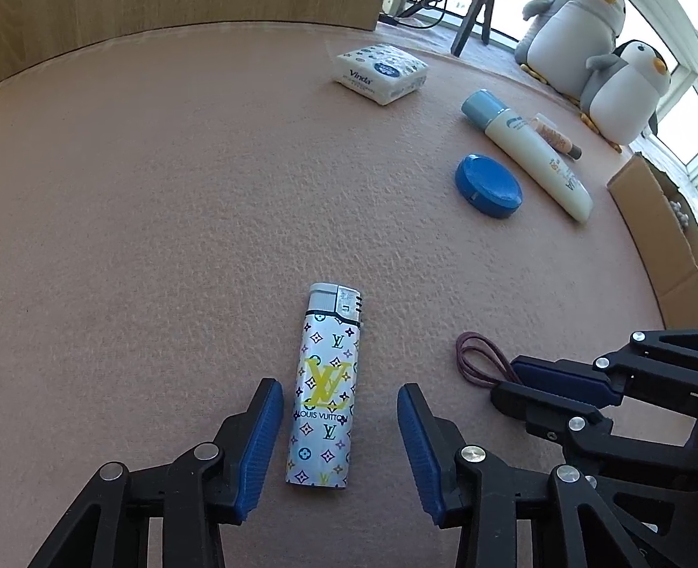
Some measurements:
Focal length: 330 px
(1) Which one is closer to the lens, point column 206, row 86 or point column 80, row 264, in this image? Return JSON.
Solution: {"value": "point column 80, row 264"}
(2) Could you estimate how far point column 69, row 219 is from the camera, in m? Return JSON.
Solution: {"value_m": 0.134}
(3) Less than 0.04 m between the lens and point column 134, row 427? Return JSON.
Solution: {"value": false}
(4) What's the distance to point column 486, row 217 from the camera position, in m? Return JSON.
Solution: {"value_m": 0.201}
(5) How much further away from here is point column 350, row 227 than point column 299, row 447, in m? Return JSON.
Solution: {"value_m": 0.063}
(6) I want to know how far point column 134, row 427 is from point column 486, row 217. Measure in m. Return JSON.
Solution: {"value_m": 0.224}
